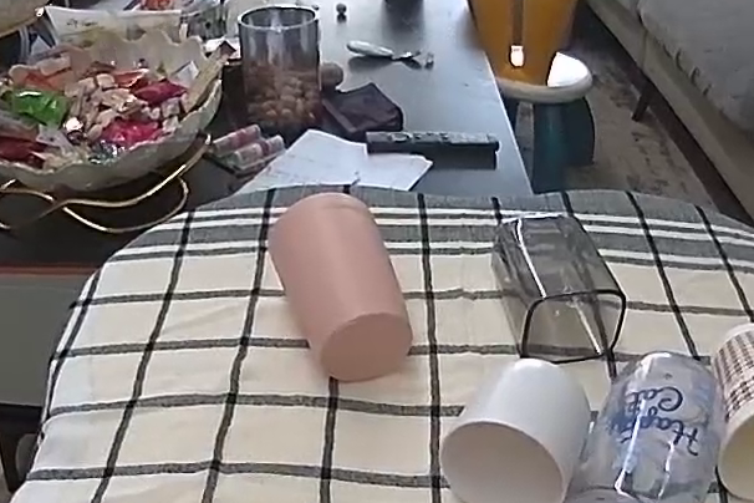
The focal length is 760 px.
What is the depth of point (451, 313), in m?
0.50
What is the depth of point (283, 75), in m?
0.90
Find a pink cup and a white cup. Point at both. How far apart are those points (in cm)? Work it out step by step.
Pink cup: pixel (327, 247), depth ≈ 46.1 cm
White cup: pixel (514, 443), depth ≈ 34.2 cm
Offset in the image plane ≈ 12.9 cm
Depth offset = 46.1 − 34.2 = 11.9 cm
Straight-line distance = √(offset in the image plane² + depth offset²) = √(12.9² + 11.9²) = 17.6 cm
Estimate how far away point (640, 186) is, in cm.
153.9
